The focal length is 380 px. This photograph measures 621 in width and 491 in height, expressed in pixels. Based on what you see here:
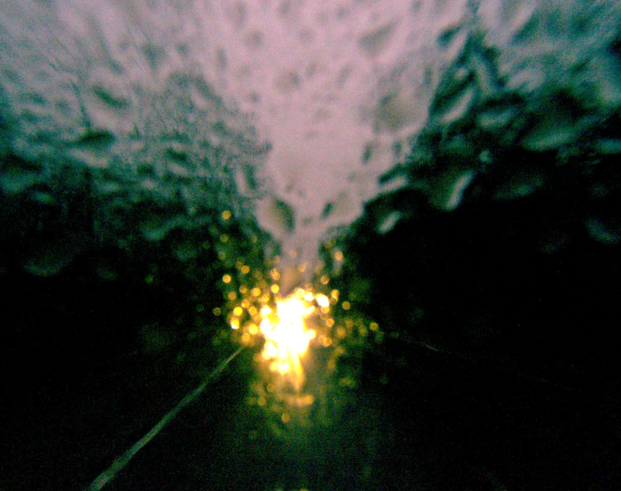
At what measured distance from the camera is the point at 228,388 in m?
7.07

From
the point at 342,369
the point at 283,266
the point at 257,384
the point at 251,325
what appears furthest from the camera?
the point at 283,266

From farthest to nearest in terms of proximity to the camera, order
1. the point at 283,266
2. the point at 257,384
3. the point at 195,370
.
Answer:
the point at 283,266, the point at 195,370, the point at 257,384

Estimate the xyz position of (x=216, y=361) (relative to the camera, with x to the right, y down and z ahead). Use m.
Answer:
(-2.82, 3.46, 10.88)

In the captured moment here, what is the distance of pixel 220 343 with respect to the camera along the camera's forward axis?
1635 centimetres

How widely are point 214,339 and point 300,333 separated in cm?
453

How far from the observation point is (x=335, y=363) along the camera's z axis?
9.86m

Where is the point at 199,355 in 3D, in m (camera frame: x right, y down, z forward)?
(-3.93, 3.84, 12.71)

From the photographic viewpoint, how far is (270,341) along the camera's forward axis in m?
16.2

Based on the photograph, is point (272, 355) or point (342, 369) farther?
point (272, 355)

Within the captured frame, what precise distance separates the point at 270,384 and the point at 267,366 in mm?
2190

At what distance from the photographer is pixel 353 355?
11350 millimetres

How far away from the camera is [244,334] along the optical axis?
20.9m

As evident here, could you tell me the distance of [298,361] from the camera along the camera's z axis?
34.0ft

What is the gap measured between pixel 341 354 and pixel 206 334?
41.6 feet

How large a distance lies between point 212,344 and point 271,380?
360 inches

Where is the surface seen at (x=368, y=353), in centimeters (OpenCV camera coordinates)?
(193, 349, 1206)

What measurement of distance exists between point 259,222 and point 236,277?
55.4 ft

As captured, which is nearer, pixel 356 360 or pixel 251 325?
pixel 356 360

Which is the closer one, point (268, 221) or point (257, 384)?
point (257, 384)

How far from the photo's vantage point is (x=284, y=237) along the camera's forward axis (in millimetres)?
73214

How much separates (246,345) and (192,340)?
5.60m

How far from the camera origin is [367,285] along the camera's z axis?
63.0 meters
